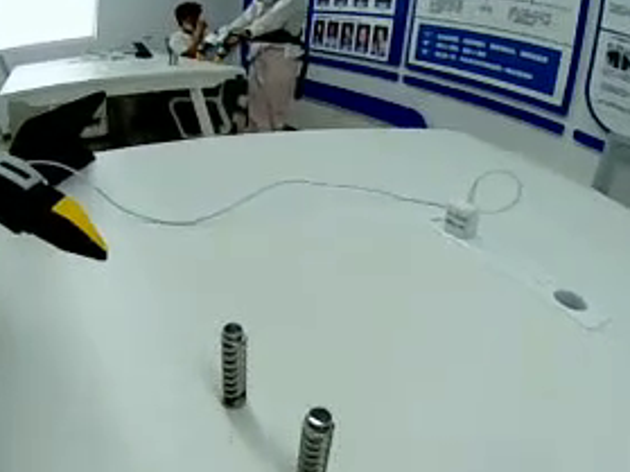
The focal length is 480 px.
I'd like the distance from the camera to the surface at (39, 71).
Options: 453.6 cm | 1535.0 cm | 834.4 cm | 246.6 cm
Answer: 246.6 cm
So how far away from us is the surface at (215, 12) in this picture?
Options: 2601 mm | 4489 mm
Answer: 4489 mm
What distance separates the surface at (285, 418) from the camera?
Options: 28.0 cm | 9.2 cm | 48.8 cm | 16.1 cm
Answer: 28.0 cm
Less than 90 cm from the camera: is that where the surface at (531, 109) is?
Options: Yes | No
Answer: No
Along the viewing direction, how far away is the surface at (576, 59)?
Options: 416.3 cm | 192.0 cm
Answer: 192.0 cm
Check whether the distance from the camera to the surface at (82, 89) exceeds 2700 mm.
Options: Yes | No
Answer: No
